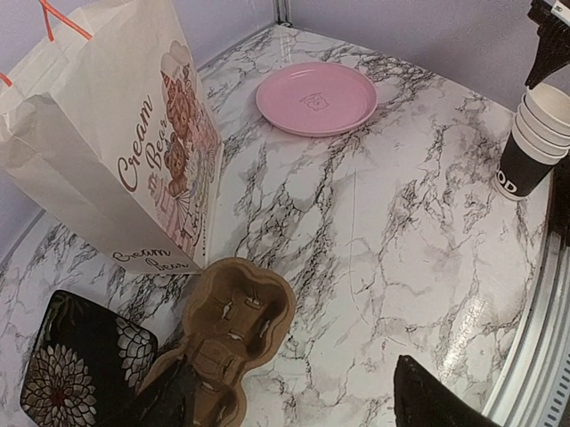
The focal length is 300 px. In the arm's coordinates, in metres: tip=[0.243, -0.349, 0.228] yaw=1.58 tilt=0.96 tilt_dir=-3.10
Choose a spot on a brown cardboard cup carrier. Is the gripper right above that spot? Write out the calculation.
Brown cardboard cup carrier: pixel (240, 309)
Spot straight below the gripper: (305, 378)
Gap right in the picture ≈ -0.070 m
Gap up in the picture ≈ 0.078 m
Picture right, in the arm's axes = (cos(yaw), sin(yaw)) = (cos(1.58), sin(1.58)) = (-0.009, 1.000)
Picture up, in the arm's axes = (-sin(yaw), cos(yaw)) = (-1.000, -0.009)
Move = gap right × picture right + gap up × picture up = -0.070 × (-0.009, 1.000) + 0.078 × (-1.000, -0.009) = (-0.077, -0.071) m
Goal = tip + move = (0.243, -0.349) + (-0.077, -0.071) = (0.166, -0.420) m
Distance to move = √((-0.077)² + (-0.071)²) = 0.105 m
Lined up (within 0.02 m)? 0.105 ≥ 0.02, so no
